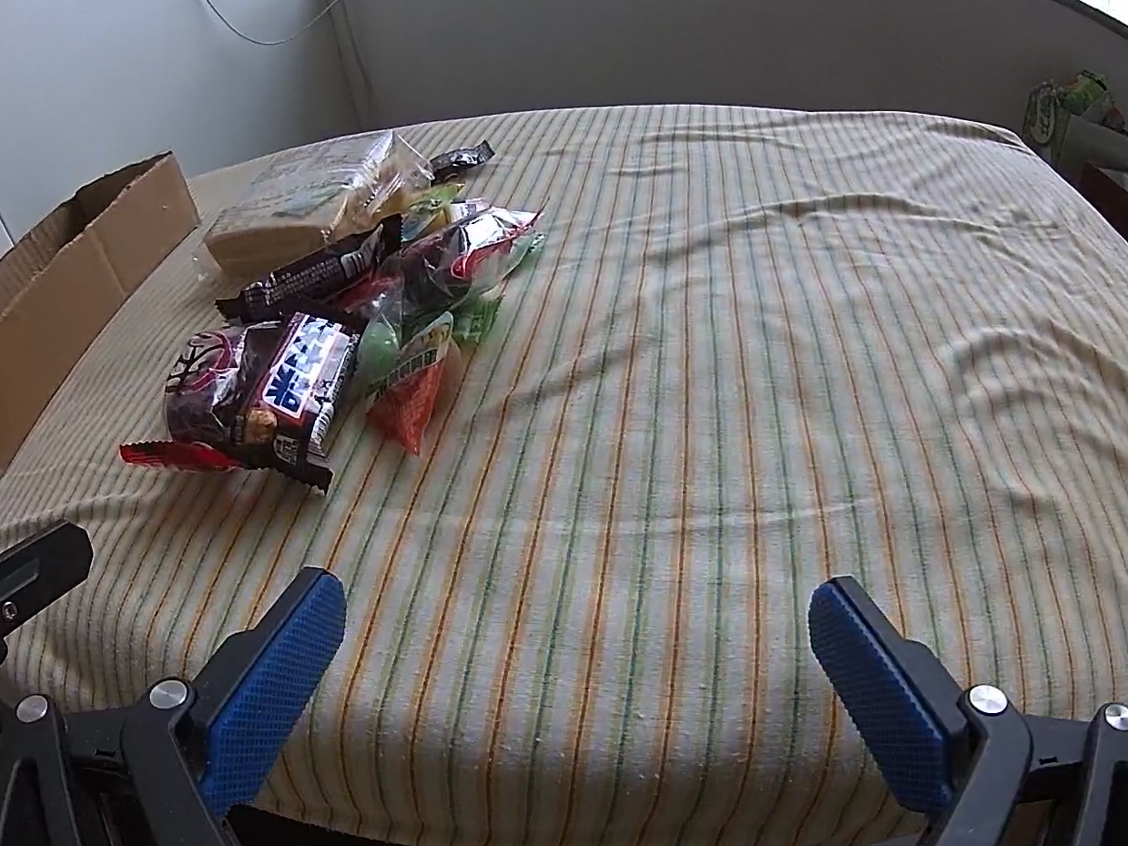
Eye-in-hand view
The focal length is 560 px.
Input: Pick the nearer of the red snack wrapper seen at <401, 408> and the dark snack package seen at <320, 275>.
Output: The red snack wrapper.
